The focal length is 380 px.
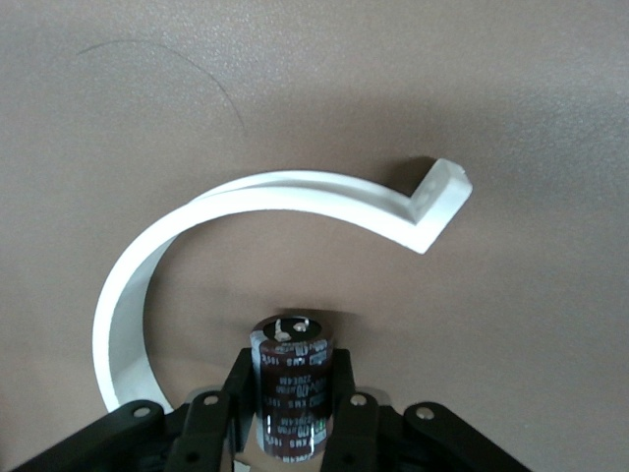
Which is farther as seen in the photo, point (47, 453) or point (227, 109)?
point (227, 109)

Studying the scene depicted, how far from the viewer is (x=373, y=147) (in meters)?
0.132

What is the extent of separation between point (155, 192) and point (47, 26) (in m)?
0.065

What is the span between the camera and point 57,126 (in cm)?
14.2

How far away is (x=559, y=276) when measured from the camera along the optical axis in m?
0.141

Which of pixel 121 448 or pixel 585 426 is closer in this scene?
pixel 121 448

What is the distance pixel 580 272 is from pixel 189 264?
15.1cm

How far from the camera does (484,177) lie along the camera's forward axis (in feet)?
0.433

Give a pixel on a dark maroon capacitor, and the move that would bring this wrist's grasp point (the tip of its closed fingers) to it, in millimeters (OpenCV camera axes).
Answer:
(292, 397), offset (2, -9, -35)

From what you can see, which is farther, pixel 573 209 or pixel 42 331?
pixel 42 331

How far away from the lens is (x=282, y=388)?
0.129 m

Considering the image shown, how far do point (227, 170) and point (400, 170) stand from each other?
0.206ft

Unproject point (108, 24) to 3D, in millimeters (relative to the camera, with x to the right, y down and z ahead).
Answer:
(-71, -73, 128)

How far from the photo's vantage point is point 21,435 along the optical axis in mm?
203

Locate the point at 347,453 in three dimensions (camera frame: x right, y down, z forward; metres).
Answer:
(0.007, 0.049, 0.087)

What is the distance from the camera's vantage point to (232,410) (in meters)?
0.121

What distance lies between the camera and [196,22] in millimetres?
125

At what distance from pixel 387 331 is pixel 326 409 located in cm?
4.0
